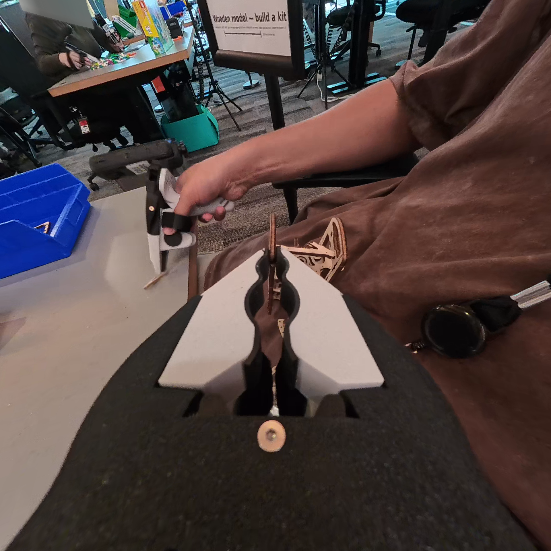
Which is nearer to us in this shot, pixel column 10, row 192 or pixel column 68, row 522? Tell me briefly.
Pixel column 68, row 522, by the look of it.
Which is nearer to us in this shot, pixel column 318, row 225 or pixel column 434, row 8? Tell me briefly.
Pixel column 318, row 225, by the look of it.
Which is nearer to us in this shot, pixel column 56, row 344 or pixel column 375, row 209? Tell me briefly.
Pixel column 375, row 209, by the look of it.
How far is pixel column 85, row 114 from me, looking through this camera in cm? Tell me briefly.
Approximately 165.2 cm.
